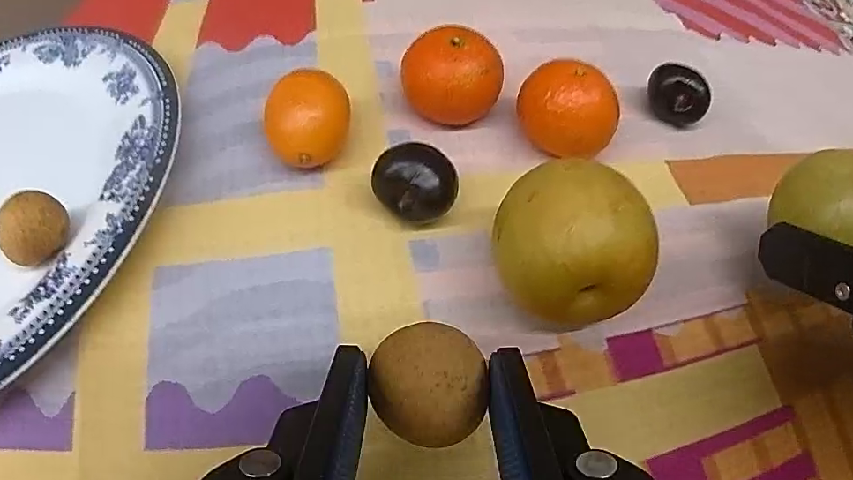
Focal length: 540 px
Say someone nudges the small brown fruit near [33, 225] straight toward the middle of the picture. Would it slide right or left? Right.
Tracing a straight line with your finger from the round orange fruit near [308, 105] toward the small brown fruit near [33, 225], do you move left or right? Left.
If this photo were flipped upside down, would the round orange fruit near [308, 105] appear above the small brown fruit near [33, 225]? No.
